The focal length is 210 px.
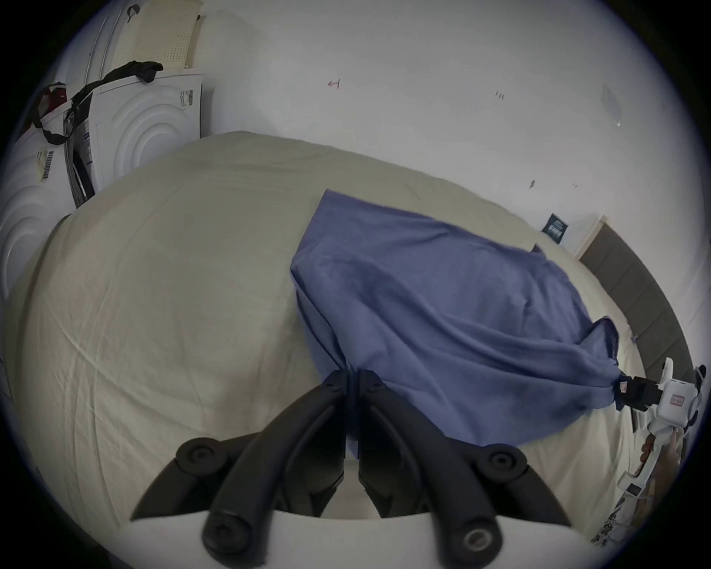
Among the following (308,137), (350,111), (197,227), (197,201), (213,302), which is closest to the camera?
(213,302)

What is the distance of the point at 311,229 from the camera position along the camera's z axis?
245 millimetres

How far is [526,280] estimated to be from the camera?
0.247 m

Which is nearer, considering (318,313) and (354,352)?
(354,352)

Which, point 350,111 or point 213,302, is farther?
point 350,111

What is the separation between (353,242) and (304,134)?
2.646 ft

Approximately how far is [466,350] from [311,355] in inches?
5.30

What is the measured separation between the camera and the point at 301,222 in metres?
0.260

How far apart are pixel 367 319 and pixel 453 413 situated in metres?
0.101

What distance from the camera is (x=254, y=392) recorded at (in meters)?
0.121

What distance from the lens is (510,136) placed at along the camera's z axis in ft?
1.898

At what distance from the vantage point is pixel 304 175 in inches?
15.04

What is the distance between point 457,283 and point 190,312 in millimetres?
275

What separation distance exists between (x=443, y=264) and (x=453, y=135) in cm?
76.2

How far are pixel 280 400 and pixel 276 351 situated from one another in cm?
3.7

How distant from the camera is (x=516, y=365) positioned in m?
0.156

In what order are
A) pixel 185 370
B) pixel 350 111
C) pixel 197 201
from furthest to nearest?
pixel 350 111 → pixel 197 201 → pixel 185 370

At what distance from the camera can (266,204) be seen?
0.897 ft

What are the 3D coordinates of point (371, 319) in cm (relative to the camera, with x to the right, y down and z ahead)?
(1.2, 2.6, 16.1)

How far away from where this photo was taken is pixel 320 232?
24.4 centimetres

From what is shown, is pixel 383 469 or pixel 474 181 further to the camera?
pixel 474 181

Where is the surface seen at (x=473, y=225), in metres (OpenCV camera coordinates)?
(0.275, -0.141, 0.430)

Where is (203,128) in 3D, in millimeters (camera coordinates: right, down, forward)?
(-802, -826, 701)
